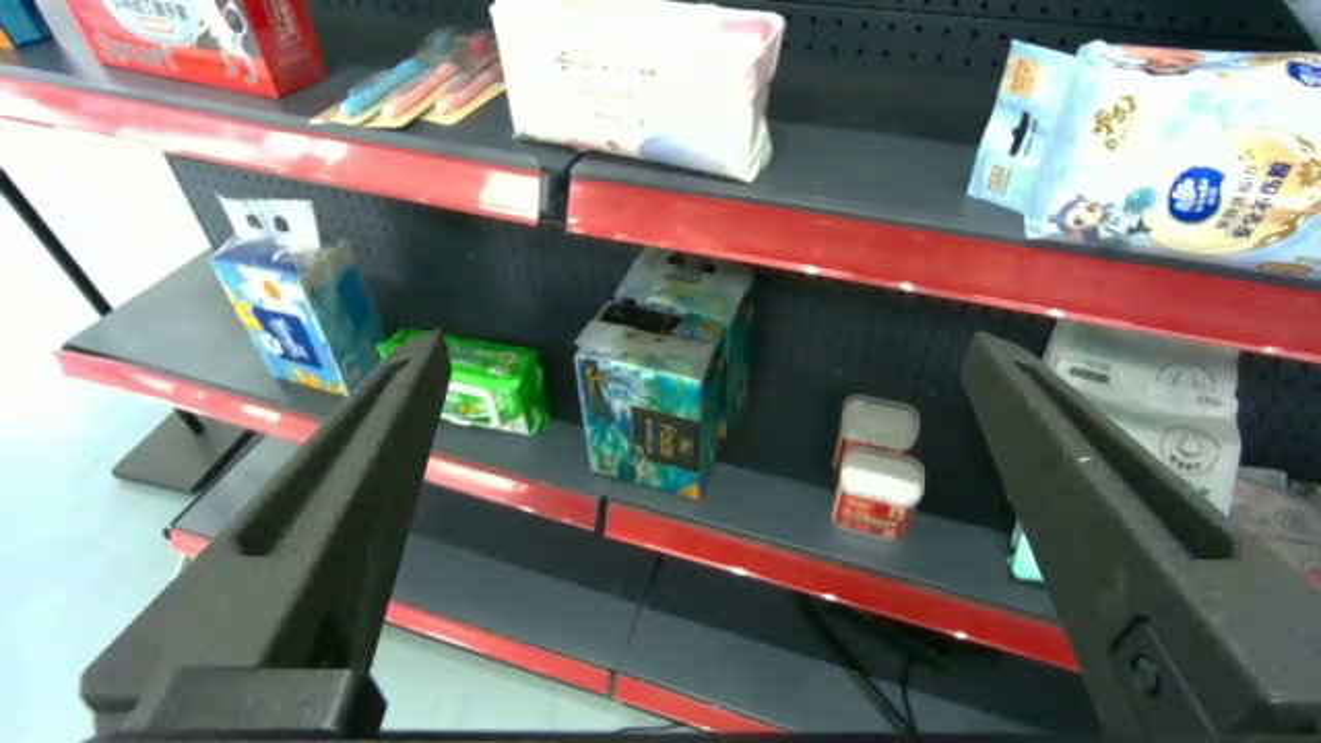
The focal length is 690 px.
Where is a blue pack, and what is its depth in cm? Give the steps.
Location: (1148, 155)
Endpoints: (1143, 250), (1154, 48)
Size in the image = sqrt((1154 - 1143)^2 + (250 - 48)^2) = 202 px
Physical size: about 11.1 cm
Distance = focal length * physical size / size in the image = 690 * 11.1 / 202 = 37.9 cm
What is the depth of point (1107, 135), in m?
0.378
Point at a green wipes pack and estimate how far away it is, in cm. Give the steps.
Location: (492, 399)
Endpoints: (489, 429), (502, 345)
Size in the image = sqrt((502 - 489)^2 + (429 - 345)^2) = 85 px
Physical size: about 9.7 cm
Distance = focal length * physical size / size in the image = 690 * 9.7 / 85 = 78.7 cm
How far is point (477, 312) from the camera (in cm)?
90.1
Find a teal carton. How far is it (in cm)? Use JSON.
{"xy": [292, 279], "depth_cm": 72.6}
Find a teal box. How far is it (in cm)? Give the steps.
Location: (649, 391)
Endpoints: (578, 391), (717, 409)
Size in the image = sqrt((717 - 578)^2 + (409 - 391)^2) = 140 px
Physical size: about 14.0 cm
Distance = focal length * physical size / size in the image = 690 * 14.0 / 140 = 69.0 cm
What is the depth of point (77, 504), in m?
1.213
